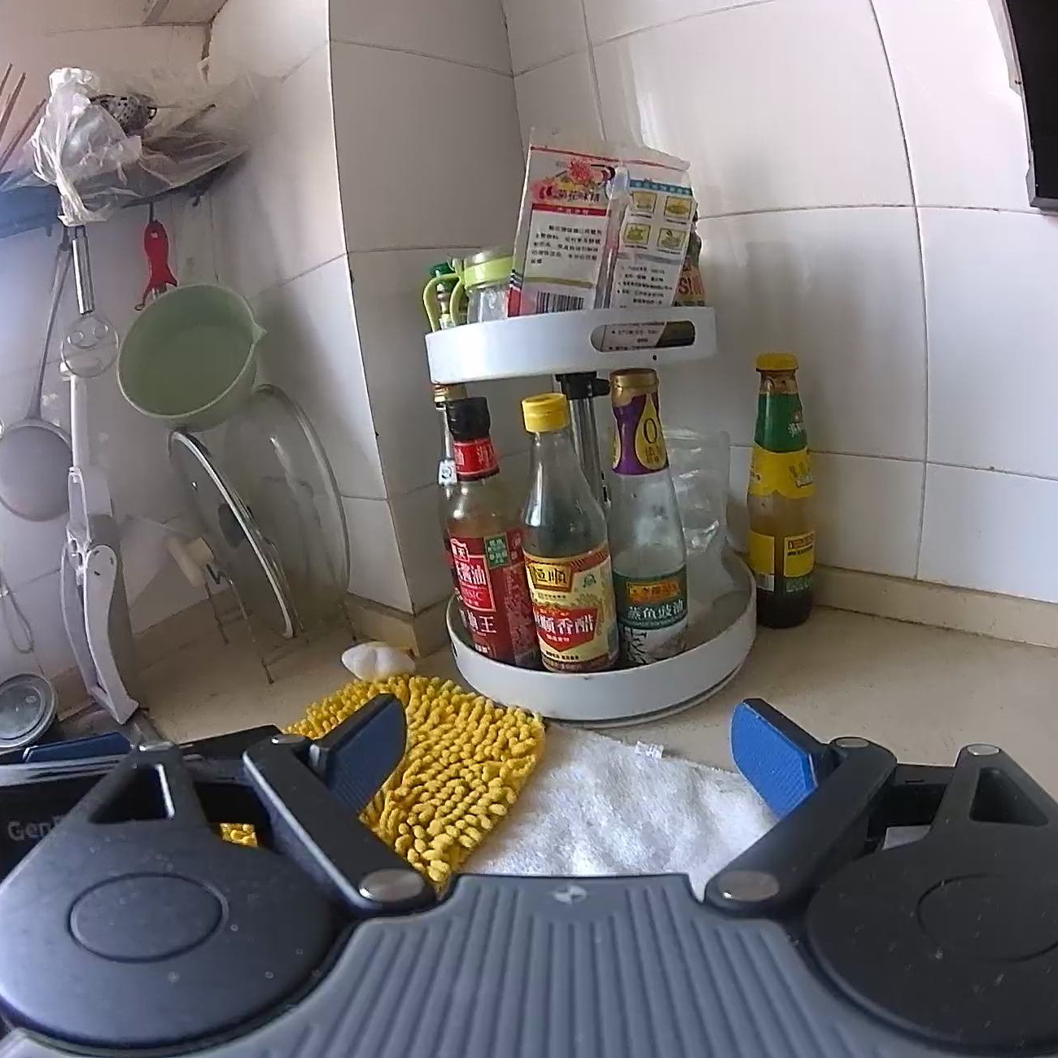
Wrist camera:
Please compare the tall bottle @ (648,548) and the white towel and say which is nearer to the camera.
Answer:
white towel
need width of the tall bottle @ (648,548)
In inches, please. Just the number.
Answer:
2.1
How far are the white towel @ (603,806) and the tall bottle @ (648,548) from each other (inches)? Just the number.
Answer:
7.5
